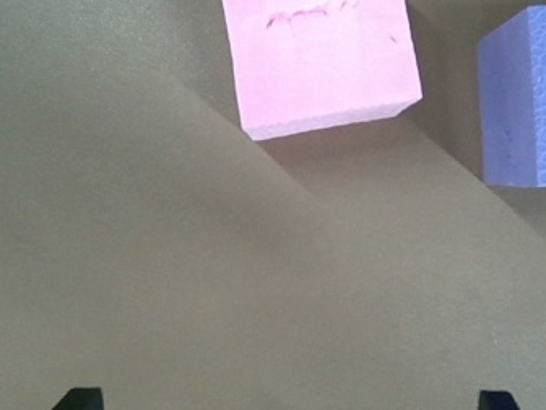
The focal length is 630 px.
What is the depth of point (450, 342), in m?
0.269
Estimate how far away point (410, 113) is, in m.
0.265
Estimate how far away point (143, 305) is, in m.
0.260
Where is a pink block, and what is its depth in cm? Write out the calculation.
Position in the image: (322, 54)
Edges: (229, 39), (405, 9)
Apparent span = √((405 − 229)² + (39 − 9)²) = 179 px
True span ≈ 5.8 cm
Depth = focal length × true span / apparent span = 630 × 5.8 / 179 = 20.4 cm
